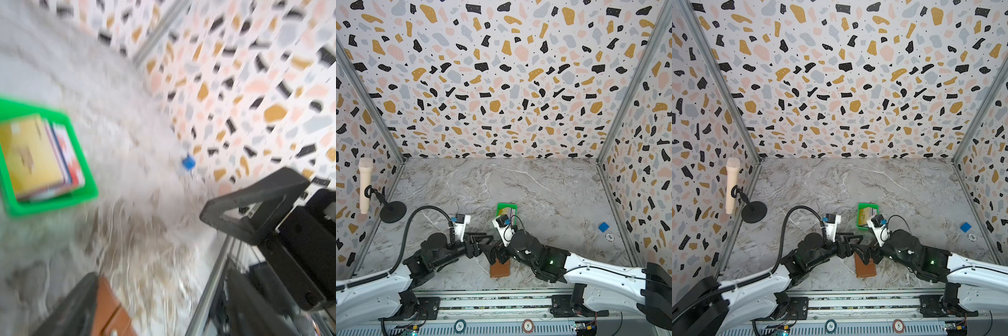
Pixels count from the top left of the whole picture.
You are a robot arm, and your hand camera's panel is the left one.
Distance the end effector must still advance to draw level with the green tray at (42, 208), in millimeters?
Roughly 104 mm.
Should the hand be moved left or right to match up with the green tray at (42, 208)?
Left.
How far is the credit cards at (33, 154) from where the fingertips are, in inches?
Roughly 8.1 in.
